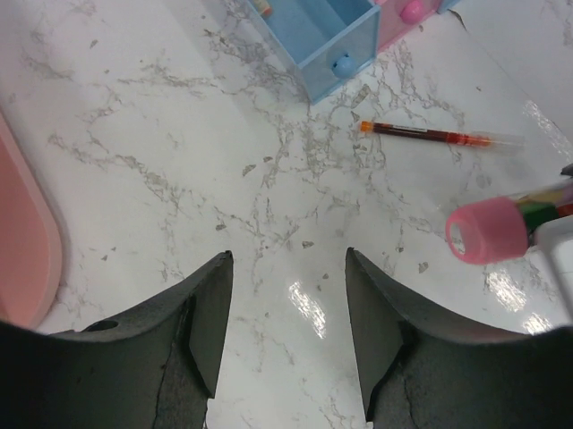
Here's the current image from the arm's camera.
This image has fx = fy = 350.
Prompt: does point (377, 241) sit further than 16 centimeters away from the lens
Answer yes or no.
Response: Yes

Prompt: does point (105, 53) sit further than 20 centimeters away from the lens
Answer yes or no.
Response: Yes

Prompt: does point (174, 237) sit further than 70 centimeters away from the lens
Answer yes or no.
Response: No

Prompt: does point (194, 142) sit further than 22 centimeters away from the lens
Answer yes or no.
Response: Yes

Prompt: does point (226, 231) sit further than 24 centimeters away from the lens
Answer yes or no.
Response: Yes

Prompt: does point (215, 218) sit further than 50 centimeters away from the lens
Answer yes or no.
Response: No

